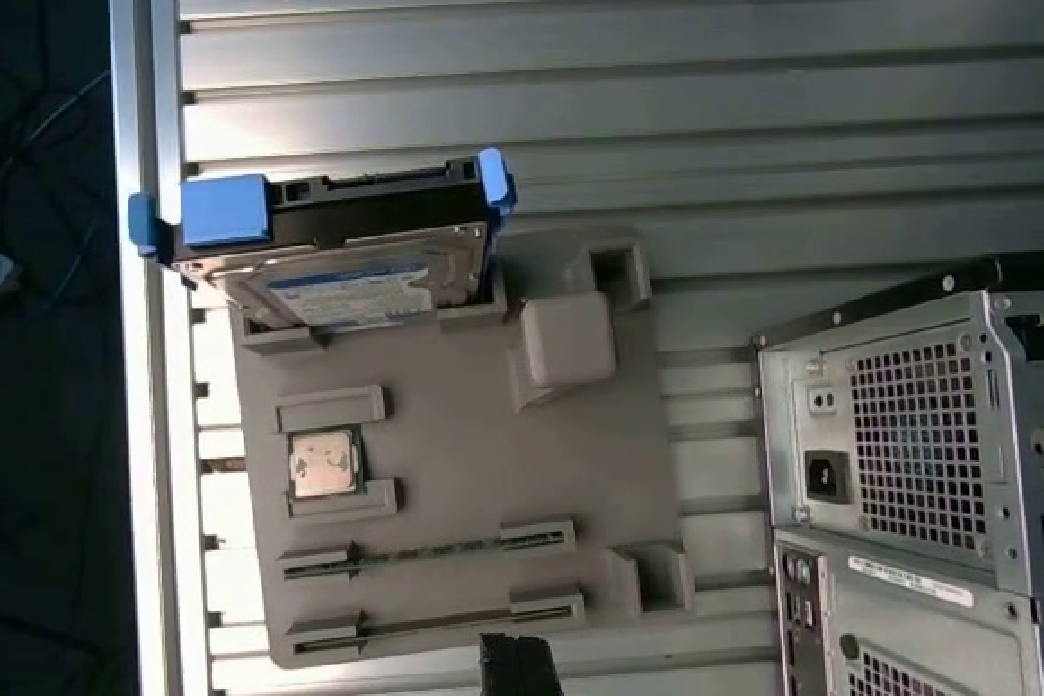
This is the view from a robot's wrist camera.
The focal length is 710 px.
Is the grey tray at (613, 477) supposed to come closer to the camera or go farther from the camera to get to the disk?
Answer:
closer
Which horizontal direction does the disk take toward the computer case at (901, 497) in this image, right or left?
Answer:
right
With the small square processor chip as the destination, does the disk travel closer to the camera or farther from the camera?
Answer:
farther
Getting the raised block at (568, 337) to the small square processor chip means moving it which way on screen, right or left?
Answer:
left
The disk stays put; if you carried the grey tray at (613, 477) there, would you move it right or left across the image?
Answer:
left
